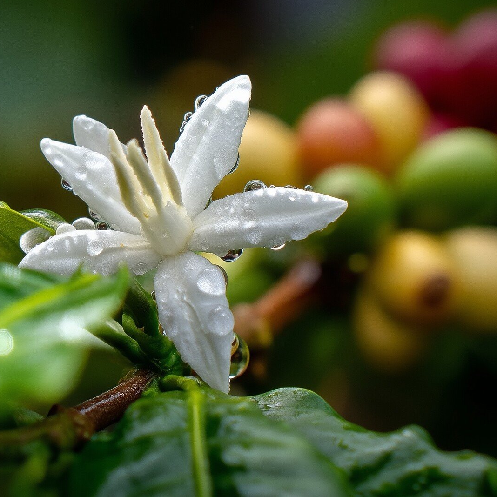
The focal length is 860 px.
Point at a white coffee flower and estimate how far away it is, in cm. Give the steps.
Pixel: (175, 218)
Edges: (41, 140), (270, 246)
Size in the image = sqrt((270 - 41)**2 + (246 - 140)**2) = 252 px
True size ~ 2.2 cm
Depth = focal length * true size / size in the image = 860 * 2.2 / 252 = 7.5 cm
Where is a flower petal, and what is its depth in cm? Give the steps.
Pixel: (262, 218)
Edges: (193, 233), (347, 204)
Size in the image = sqrt((347 - 193)**2 + (233 - 204)**2) = 157 px
True size ~ 1.3 cm
Depth = focal length * true size / size in the image = 860 * 1.3 / 157 = 7.1 cm
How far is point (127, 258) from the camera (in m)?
0.075
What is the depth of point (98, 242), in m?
0.074
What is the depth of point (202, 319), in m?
0.069
